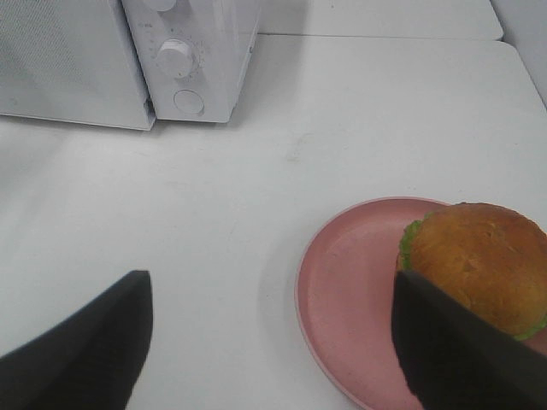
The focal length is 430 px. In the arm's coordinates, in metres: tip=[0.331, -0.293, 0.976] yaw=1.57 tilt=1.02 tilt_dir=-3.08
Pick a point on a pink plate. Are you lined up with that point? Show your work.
Pink plate: at (350, 282)
Spot straight below the gripper: below the picture
Error right in the picture: about 0.053 m
Error up in the picture: about 0.116 m
Picture right, in the arm's axes = (cos(yaw), sin(yaw)) = (cos(1.57), sin(1.57)) = (0.001, 1.000)
Picture up, in the arm's axes = (-sin(yaw), cos(yaw)) = (-1.000, 0.001)
Move = error right * picture right + error up * picture up = 0.053 * (0.001, 1.000) + 0.116 * (-1.000, 0.001) = (-0.116, 0.053) m
Goal = tip + move = (0.331, -0.293) + (-0.116, 0.053) = (0.215, -0.240) m
Distance to move = sqrt((-0.116)^2 + 0.053^2) = 0.128 m
Lined up (within 0.02 m)? 0.128 >= 0.02, so no
